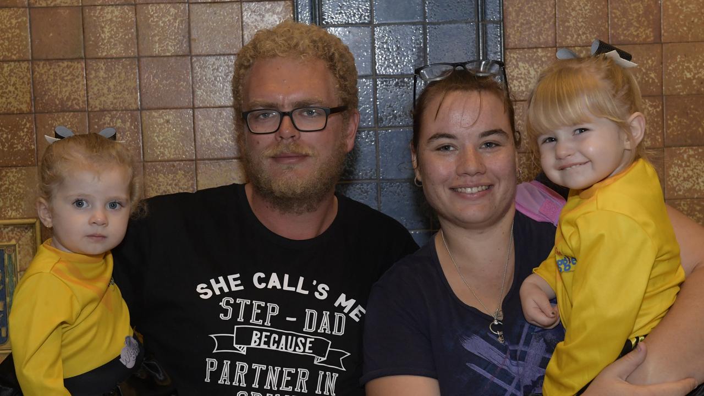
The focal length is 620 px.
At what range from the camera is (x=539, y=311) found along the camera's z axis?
1603 mm

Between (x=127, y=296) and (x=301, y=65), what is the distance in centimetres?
92

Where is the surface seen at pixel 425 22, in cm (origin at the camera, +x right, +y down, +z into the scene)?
(31, -75, 265)

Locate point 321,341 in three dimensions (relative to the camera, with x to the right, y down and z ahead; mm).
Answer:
(-93, 438, 1896)

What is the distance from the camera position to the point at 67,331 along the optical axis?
1620 millimetres

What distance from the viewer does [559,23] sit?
2654 mm

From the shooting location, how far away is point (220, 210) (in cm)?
207

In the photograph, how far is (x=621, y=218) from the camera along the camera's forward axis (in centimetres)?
141

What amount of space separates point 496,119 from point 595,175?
0.34m

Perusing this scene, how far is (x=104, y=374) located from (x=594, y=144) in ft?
4.71

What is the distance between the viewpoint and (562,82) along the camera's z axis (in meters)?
1.57

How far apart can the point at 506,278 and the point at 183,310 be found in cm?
98

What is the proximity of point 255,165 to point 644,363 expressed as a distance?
1257 millimetres

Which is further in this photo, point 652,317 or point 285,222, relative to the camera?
point 285,222

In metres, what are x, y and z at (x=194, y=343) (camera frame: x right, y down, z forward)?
(-0.48, 0.45, 1.90)

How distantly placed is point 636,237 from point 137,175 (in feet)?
4.50

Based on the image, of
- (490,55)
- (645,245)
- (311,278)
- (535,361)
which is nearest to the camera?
(645,245)

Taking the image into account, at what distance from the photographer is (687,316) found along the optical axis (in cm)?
150

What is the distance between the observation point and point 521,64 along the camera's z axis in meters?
2.66

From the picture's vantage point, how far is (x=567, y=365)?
1.47 metres

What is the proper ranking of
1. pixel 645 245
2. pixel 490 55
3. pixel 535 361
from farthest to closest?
1. pixel 490 55
2. pixel 535 361
3. pixel 645 245

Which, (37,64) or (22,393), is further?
(37,64)
